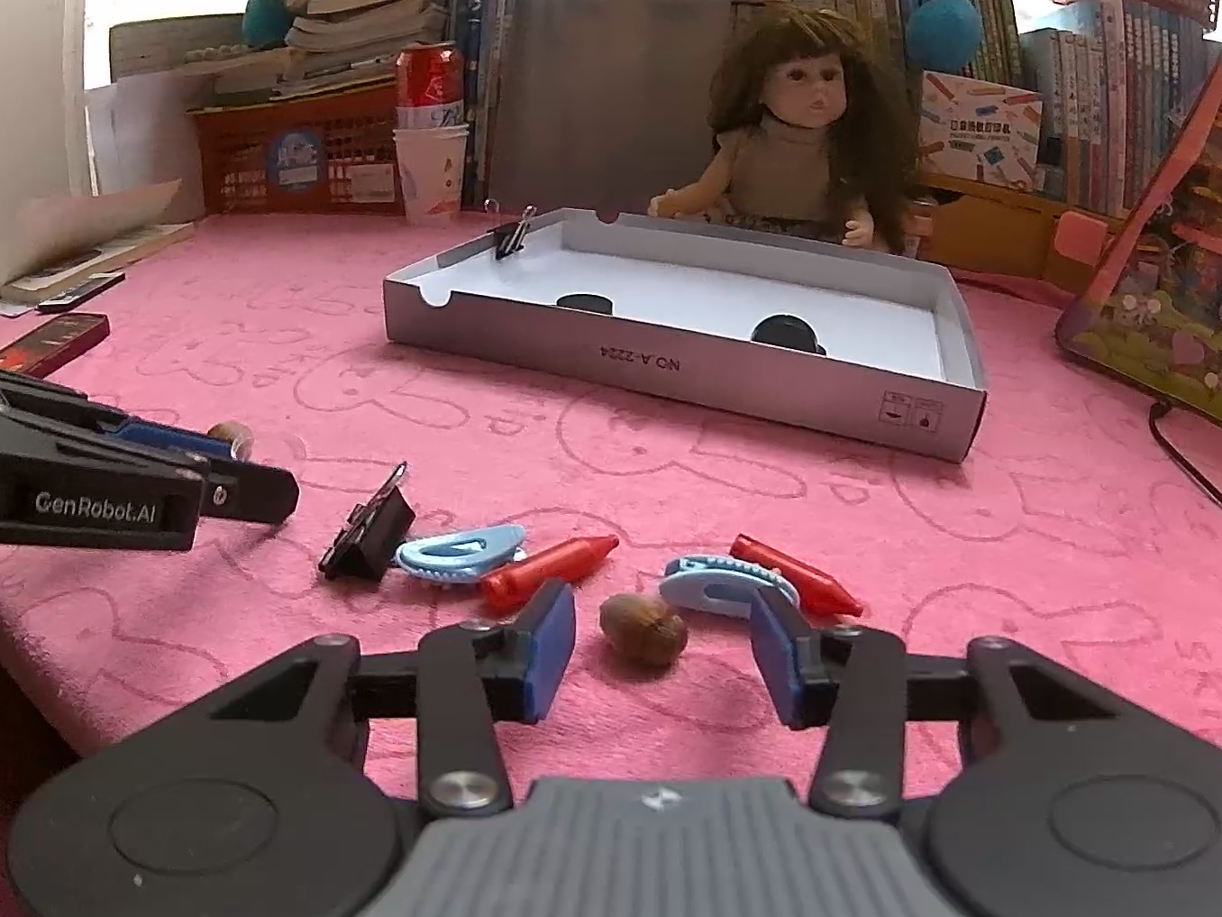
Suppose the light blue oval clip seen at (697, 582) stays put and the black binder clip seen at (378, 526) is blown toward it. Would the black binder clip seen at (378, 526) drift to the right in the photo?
Yes
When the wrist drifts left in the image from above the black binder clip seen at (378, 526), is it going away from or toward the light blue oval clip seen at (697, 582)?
Away from
